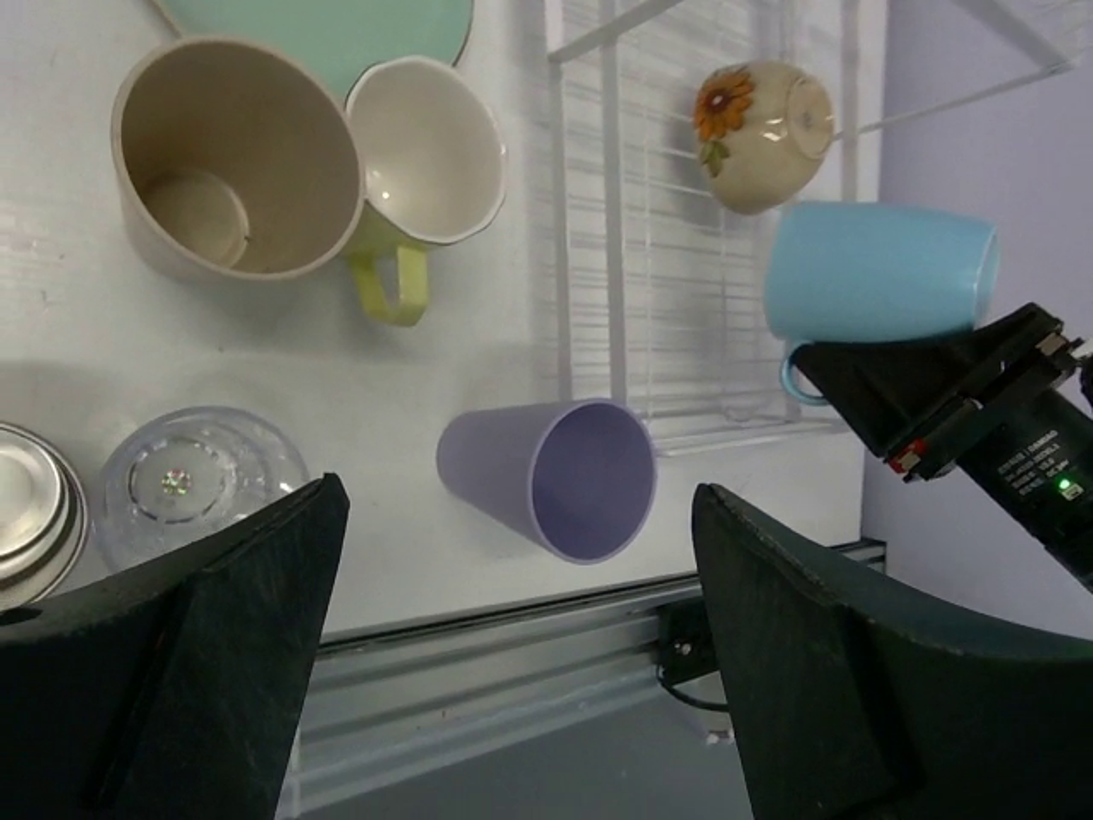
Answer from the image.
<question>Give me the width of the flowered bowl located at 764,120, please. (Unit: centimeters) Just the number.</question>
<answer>10.5</answer>
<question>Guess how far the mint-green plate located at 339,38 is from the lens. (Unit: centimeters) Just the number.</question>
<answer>37.9</answer>
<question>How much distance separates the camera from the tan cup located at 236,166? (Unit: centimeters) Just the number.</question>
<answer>32.9</answer>
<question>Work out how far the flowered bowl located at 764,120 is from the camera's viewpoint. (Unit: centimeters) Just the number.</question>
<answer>47.3</answer>
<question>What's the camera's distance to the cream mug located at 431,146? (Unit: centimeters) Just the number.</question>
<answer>33.5</answer>
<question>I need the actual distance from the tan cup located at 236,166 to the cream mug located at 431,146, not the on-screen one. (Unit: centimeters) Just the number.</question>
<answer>9.7</answer>
